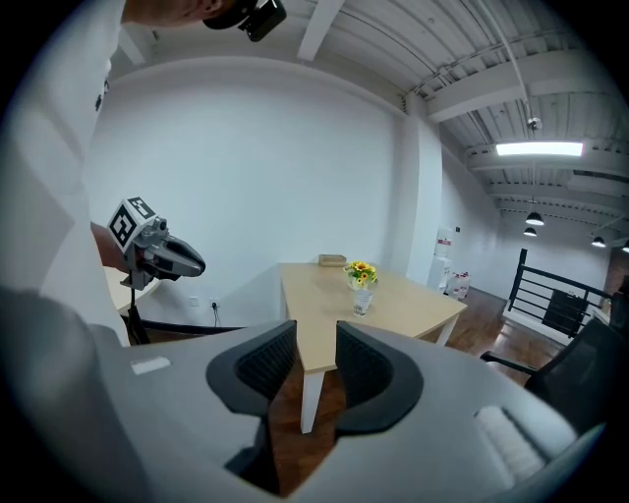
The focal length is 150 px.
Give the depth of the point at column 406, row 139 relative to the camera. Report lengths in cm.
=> 135.6 cm, roughly.
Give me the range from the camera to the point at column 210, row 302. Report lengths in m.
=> Roughly 1.118 m from the viewpoint.
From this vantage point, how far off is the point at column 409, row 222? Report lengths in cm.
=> 144.8 cm from the camera.
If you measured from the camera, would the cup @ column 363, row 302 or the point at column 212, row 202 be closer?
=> That's the cup @ column 363, row 302.
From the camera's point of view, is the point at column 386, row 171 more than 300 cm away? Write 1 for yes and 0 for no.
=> 0
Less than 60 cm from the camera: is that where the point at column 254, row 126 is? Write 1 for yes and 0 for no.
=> 0
